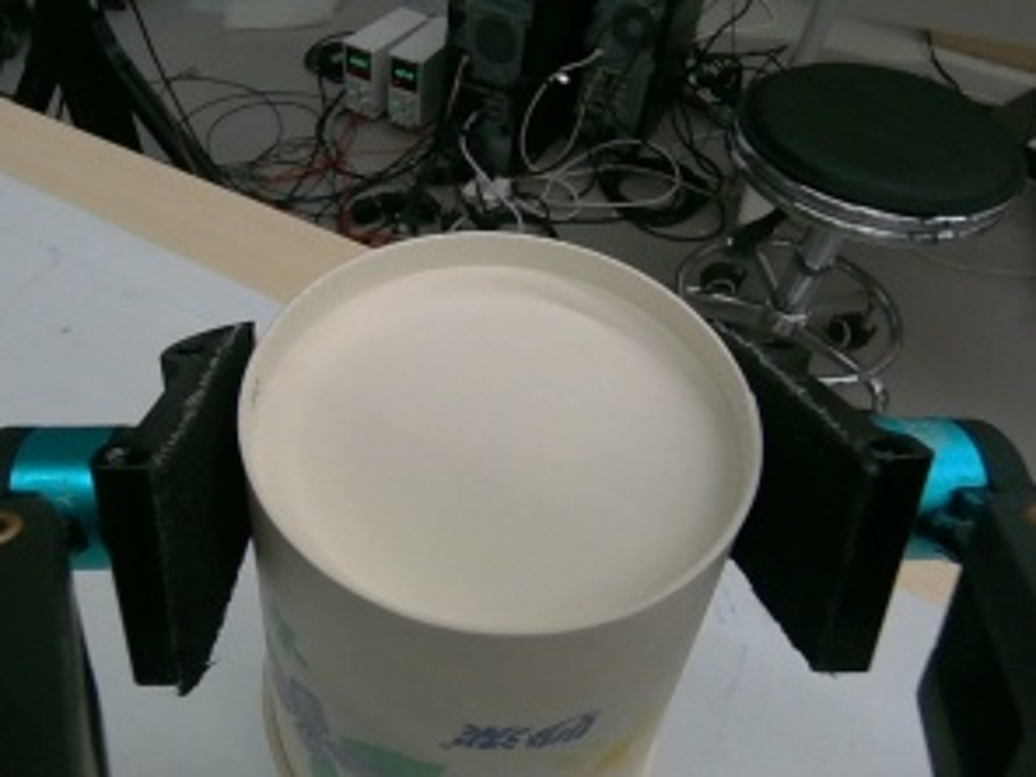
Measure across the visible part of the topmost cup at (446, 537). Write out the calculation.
Actual size ≈ 5.0 cm
Opposite edges: (257, 537), (733, 537)
Size in the image = 733 - 257 = 476 px
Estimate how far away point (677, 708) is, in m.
0.237
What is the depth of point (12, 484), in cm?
8.1
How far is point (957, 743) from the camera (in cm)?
6.9
